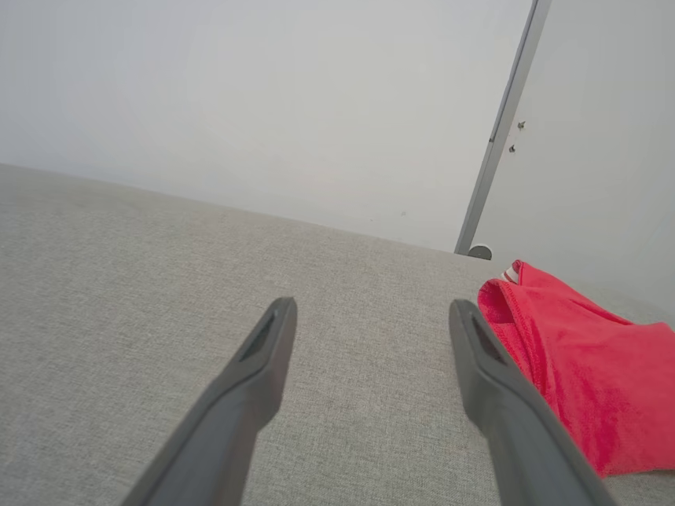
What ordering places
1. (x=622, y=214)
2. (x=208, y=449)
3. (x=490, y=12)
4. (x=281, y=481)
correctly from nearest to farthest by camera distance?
(x=208, y=449)
(x=281, y=481)
(x=490, y=12)
(x=622, y=214)

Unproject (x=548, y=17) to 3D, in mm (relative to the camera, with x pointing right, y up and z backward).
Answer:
(303, 340, -545)

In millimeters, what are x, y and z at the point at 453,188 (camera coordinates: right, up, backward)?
(187, 104, -620)

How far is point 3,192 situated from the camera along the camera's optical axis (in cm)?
43.4

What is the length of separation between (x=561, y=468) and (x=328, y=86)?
1.966 ft

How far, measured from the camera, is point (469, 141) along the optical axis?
22.93 inches

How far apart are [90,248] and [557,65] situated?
2.128 ft

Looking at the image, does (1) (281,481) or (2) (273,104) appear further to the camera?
(2) (273,104)

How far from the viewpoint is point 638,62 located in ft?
1.804

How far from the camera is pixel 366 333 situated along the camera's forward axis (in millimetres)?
289

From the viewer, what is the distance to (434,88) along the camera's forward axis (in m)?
0.558

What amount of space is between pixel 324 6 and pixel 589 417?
0.565 metres

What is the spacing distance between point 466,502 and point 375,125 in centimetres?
52.0

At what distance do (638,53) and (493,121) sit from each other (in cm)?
24.2

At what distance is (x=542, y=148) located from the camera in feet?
2.041

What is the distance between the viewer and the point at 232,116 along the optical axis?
63.5 cm

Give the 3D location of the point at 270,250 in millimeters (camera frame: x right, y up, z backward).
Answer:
(-64, 3, -383)

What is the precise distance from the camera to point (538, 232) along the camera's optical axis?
68.9 centimetres

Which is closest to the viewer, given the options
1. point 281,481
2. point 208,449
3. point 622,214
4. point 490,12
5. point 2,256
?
point 208,449

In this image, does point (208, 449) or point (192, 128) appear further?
point (192, 128)

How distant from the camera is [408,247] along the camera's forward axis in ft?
1.442

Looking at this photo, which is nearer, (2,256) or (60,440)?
(60,440)

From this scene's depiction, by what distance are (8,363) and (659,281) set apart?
93.1 centimetres
